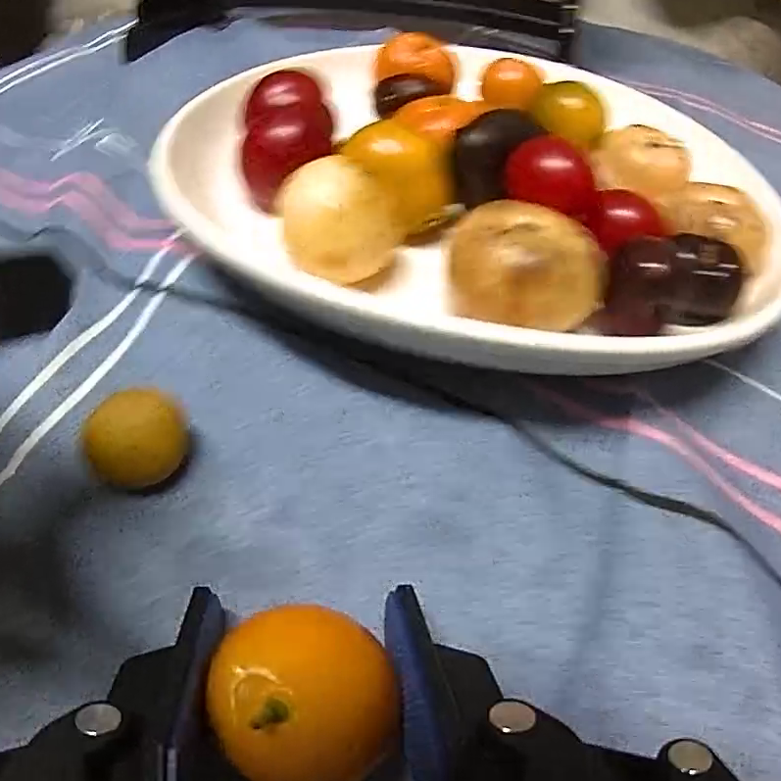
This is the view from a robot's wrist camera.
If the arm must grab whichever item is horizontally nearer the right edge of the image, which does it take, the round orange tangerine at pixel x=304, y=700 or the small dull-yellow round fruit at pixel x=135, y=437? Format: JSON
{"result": "the round orange tangerine"}

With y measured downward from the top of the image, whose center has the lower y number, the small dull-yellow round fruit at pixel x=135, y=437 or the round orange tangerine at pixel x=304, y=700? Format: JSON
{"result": "the small dull-yellow round fruit"}

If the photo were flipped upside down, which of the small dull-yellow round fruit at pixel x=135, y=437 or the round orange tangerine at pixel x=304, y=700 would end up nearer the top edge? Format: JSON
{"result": "the round orange tangerine"}

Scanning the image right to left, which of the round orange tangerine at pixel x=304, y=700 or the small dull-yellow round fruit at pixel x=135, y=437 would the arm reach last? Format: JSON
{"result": "the small dull-yellow round fruit"}

